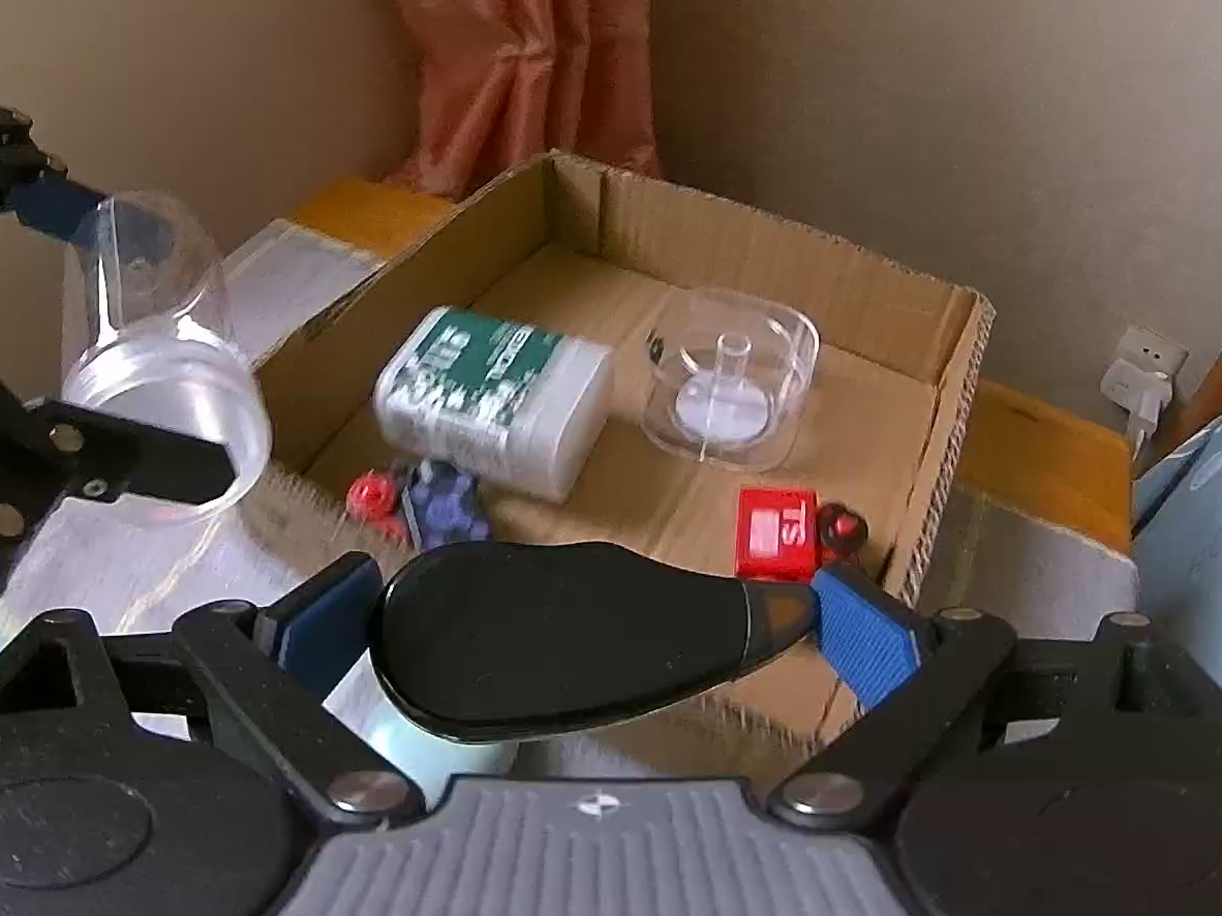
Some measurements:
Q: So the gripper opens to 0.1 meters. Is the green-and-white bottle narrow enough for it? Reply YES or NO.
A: YES
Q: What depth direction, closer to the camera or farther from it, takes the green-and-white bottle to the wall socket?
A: farther
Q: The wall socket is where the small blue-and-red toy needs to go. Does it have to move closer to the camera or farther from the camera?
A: farther
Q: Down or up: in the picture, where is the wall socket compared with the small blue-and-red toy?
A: up
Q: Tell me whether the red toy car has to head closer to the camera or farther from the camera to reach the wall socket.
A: farther
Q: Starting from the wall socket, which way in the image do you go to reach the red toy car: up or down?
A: down
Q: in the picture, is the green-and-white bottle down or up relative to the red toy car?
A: up
